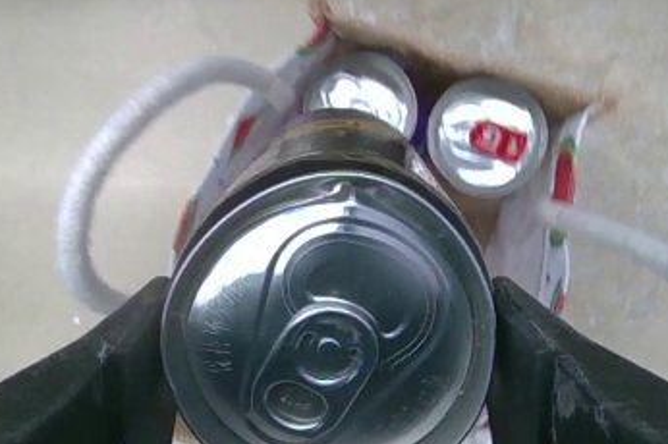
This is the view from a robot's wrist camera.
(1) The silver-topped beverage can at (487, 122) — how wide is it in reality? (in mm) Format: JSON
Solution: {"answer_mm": 51}
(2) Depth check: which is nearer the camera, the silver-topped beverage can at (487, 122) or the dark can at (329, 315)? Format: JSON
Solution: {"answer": "dark can"}
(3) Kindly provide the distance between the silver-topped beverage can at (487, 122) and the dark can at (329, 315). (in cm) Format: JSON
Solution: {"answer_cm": 22.7}
